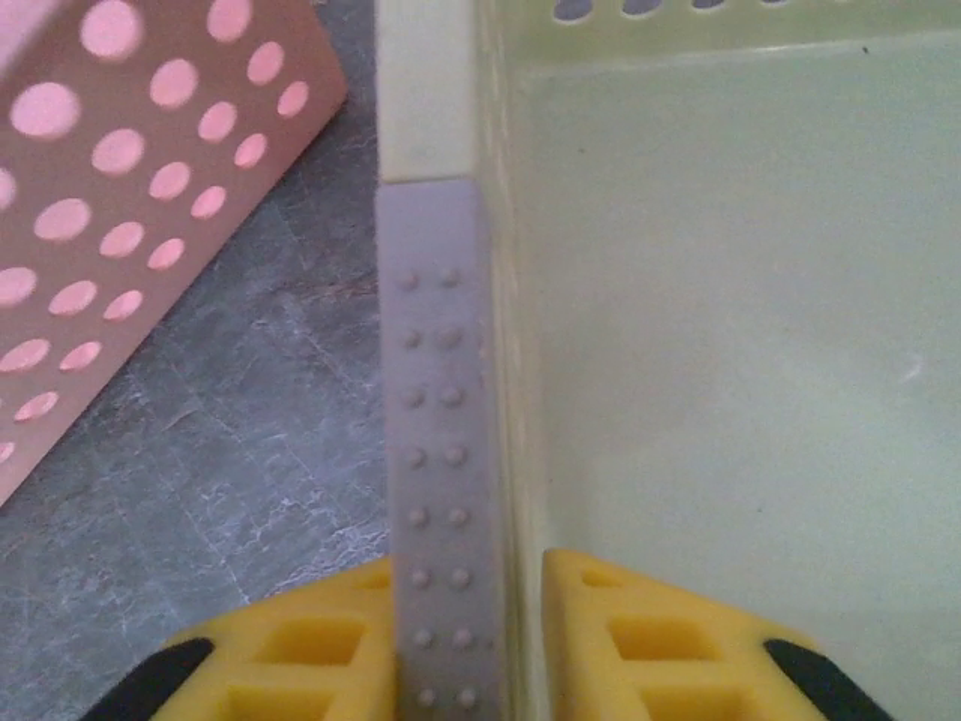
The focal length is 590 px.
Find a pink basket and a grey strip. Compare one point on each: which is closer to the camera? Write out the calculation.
Pink basket: pixel (155, 116), depth ≈ 9.9 cm
Grey strip: pixel (431, 232), depth ≈ 6.1 cm
Comparison: 6.1 < 9.9
Closer: grey strip
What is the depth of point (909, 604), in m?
0.137
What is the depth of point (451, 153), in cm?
6.1
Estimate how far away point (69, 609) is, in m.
0.148
